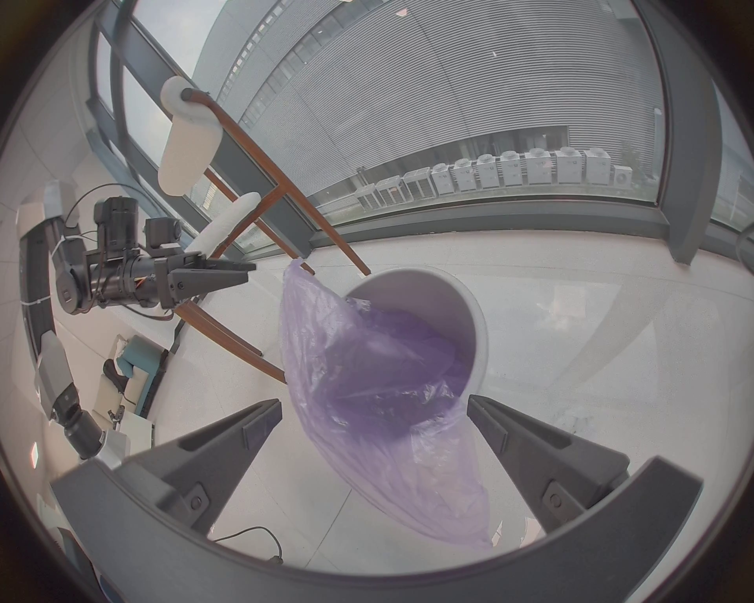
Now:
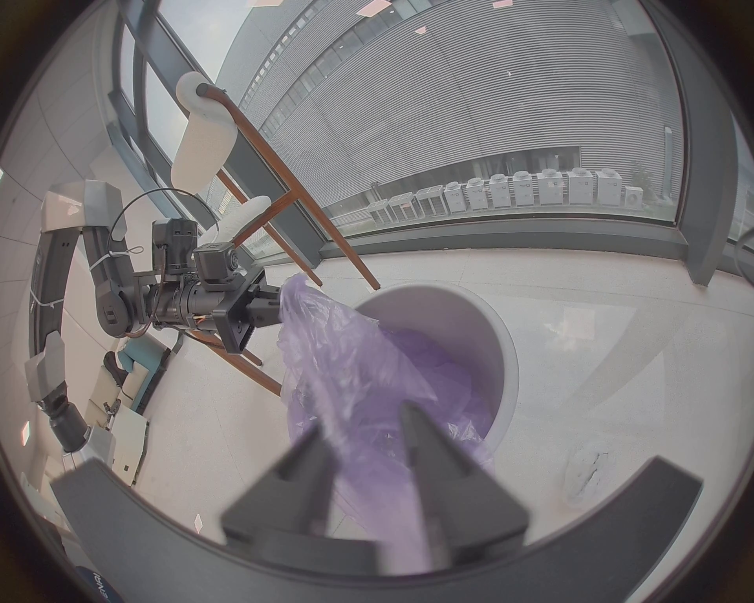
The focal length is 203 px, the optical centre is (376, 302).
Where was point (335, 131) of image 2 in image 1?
[318, 119]
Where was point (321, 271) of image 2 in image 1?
[312, 260]
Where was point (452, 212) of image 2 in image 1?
[441, 195]
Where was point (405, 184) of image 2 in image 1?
[391, 168]
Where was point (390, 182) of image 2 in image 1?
[376, 166]
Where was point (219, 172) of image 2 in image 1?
[206, 171]
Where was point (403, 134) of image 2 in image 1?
[387, 119]
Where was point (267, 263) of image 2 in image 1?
[258, 256]
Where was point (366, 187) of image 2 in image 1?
[351, 172]
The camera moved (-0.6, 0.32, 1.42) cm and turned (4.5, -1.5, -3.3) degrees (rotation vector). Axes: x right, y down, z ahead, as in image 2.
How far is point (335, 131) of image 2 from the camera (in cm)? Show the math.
Match in image 1: (318, 119)
Lens distortion: too large to triangulate
Estimated depth ≈ 55.4 cm
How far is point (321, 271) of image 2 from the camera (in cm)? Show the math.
Match in image 1: (312, 260)
Lens distortion: small
Corrected for the turn = (312, 260) rotated by (-4.5, 1.5, 3.3) degrees = (321, 273)
Parallax in y = 273 - 271 = 2 px, too small to triangulate
Estimated depth ≈ 100.1 cm
